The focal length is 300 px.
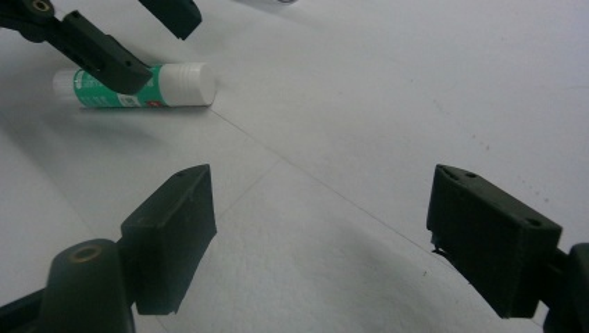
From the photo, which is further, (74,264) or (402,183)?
(402,183)

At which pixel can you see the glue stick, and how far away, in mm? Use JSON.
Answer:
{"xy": [156, 93], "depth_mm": 183}

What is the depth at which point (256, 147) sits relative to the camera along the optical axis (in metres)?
0.17

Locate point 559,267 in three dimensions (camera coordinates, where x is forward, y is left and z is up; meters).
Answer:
(0.063, -0.055, -0.021)

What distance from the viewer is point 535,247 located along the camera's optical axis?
0.206 feet

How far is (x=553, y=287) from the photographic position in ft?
0.20

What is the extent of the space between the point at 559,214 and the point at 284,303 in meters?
0.13

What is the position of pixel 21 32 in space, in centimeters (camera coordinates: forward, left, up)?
(13.0, 11.8, 5.8)

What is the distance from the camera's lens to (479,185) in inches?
3.14

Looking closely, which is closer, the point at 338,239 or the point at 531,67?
the point at 338,239

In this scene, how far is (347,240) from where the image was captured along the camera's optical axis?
138mm

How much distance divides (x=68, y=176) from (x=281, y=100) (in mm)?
132

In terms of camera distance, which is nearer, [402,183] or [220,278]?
[220,278]

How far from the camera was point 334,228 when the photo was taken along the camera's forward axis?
14.2 centimetres

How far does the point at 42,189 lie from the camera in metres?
0.17

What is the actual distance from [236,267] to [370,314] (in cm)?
5.9

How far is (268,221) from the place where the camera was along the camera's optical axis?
146mm

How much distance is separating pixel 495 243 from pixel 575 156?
131 mm
